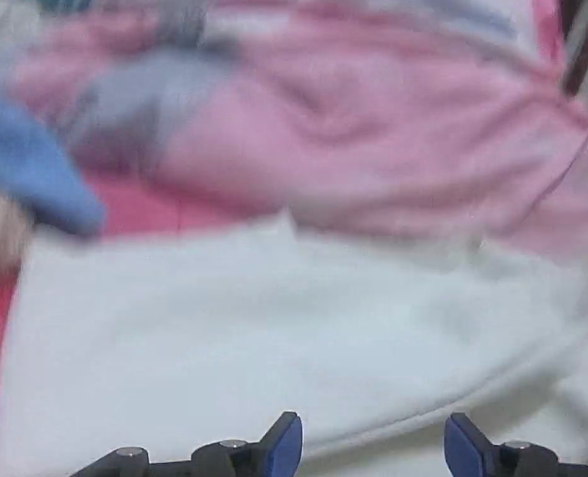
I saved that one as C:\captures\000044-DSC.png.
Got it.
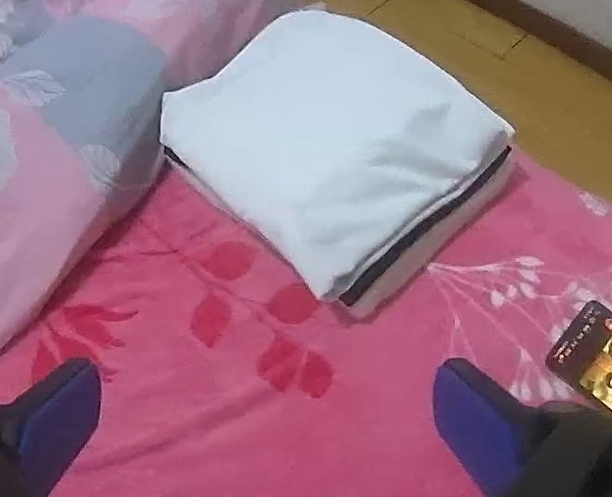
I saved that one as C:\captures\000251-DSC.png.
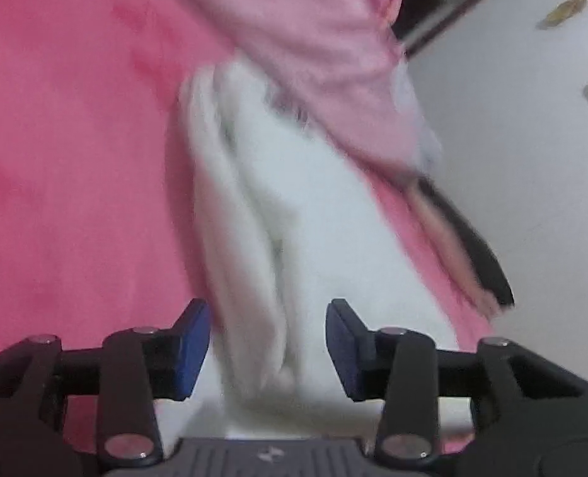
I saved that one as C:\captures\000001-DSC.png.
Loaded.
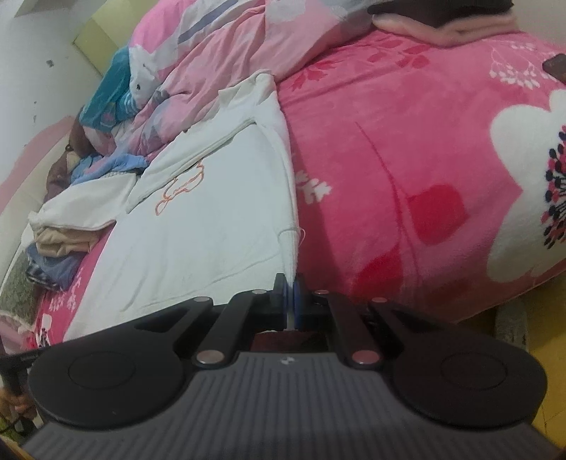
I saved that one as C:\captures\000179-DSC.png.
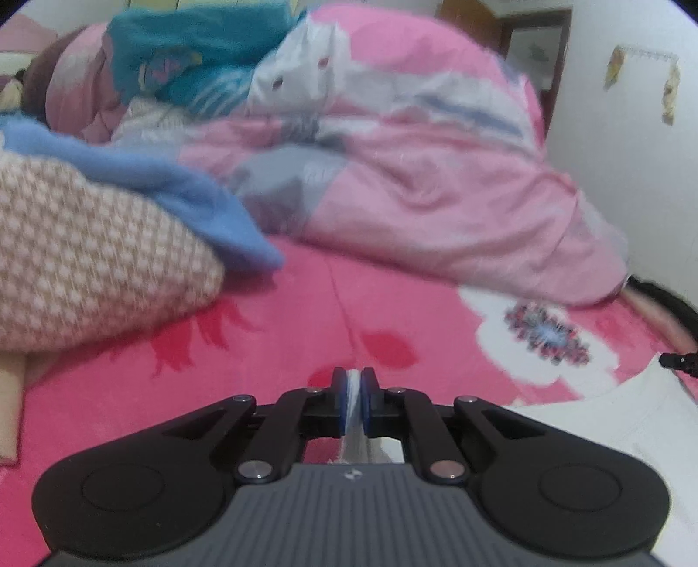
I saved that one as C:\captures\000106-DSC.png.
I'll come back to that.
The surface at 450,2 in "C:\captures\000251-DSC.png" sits 149 centimetres from the camera.
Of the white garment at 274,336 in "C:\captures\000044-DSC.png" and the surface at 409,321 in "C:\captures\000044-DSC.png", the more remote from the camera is the surface at 409,321 in "C:\captures\000044-DSC.png".
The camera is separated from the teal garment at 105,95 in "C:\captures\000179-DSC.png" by 79 centimetres.
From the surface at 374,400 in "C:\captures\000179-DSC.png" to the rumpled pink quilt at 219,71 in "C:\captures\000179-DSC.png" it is 70 centimetres.
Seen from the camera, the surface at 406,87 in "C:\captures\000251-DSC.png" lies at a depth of 61 centimetres.
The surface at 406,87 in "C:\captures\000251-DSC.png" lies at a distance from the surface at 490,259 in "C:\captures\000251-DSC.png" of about 18 centimetres.
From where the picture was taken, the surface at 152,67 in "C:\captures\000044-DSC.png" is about 46 centimetres away.
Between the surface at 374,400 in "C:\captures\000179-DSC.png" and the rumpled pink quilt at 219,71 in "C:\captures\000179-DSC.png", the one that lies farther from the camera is the rumpled pink quilt at 219,71 in "C:\captures\000179-DSC.png".
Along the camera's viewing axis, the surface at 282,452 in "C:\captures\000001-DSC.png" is 6 centimetres out.
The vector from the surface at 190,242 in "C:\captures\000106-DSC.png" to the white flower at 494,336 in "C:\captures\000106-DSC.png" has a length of 31 centimetres.
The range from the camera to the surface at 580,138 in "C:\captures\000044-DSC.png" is 49 centimetres.
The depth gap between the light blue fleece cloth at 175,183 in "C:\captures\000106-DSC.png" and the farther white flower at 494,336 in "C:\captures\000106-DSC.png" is 9 centimetres.
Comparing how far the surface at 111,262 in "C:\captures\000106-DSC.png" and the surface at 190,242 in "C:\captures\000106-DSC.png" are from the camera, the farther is the surface at 190,242 in "C:\captures\000106-DSC.png".
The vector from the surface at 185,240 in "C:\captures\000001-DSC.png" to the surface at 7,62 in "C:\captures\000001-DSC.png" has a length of 13 centimetres.
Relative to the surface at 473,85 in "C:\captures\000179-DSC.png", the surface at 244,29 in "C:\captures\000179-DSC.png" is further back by 31 centimetres.
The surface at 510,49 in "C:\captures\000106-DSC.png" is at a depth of 197 centimetres.
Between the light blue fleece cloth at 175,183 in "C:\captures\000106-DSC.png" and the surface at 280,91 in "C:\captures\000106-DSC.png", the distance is 33 centimetres.
